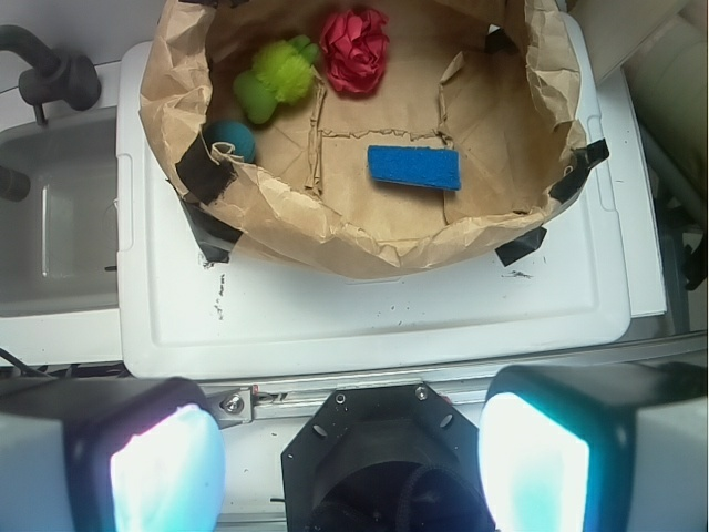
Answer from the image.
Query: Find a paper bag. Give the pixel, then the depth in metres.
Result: (332, 238), 0.170 meters
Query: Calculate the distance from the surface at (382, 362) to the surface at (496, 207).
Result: I'd say 0.153 meters.
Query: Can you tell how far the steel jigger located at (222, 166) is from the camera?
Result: I don't see a steel jigger.
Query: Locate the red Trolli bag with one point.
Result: I can't find the red Trolli bag in this picture.
